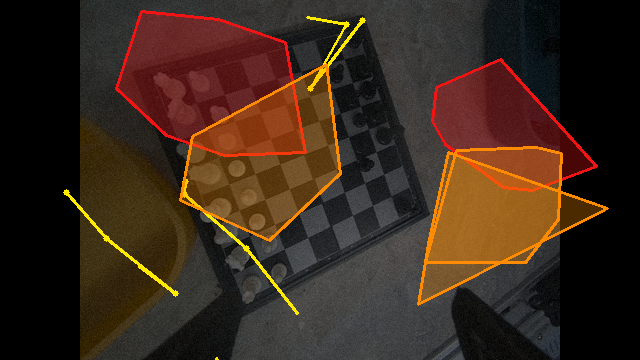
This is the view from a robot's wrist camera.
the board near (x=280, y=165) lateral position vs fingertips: Left 7 cm
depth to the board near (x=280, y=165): 25 cm
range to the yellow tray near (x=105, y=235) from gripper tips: 27 cm
